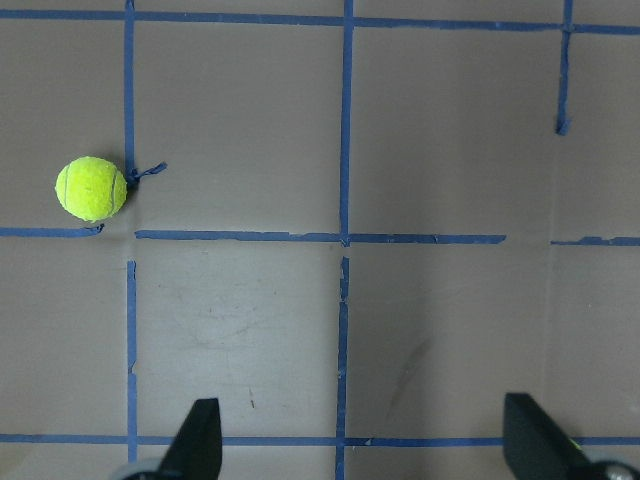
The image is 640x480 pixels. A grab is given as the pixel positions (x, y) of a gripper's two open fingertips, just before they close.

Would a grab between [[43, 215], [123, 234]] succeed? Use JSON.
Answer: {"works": false, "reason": "slips"}

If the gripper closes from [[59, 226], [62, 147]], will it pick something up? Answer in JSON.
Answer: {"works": false, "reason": "slips"}

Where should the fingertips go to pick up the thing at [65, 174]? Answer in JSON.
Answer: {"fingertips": [[93, 230], [97, 148]]}

